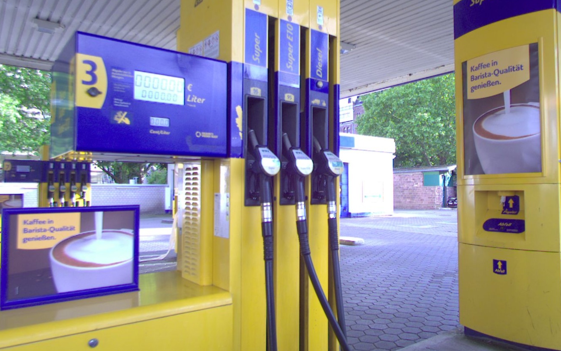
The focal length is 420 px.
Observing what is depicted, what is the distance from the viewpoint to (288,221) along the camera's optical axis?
10620mm

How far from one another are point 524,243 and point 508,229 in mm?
5132

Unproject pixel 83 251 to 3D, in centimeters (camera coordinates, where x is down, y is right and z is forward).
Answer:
(134, -359, 805)

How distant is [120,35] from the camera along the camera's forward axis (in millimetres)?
1410

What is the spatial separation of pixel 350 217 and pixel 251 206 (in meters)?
5.57

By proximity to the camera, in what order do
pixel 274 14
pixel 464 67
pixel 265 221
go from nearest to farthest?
1. pixel 274 14
2. pixel 464 67
3. pixel 265 221

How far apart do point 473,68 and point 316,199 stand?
7753 mm

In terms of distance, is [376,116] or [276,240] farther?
[376,116]

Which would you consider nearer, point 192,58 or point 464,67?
point 192,58

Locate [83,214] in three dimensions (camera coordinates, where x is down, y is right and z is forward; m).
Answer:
(0.70, -3.62, 8.11)

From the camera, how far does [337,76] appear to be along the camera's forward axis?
203 centimetres

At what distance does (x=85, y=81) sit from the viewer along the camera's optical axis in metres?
1.36

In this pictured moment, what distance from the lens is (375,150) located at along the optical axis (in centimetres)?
2450

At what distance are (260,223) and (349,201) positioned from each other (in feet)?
20.4

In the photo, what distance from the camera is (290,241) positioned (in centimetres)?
1062

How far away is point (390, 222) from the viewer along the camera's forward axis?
20.2 m

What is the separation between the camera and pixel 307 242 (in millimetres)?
10582

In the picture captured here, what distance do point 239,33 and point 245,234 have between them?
12440 mm

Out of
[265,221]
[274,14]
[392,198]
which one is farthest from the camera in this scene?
[392,198]

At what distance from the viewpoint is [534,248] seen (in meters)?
10.9

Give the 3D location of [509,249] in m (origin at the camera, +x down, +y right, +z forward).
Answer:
(1.84, 5.90, 10.52)

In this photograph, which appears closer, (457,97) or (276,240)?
(457,97)

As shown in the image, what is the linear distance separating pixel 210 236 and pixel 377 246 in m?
4.30
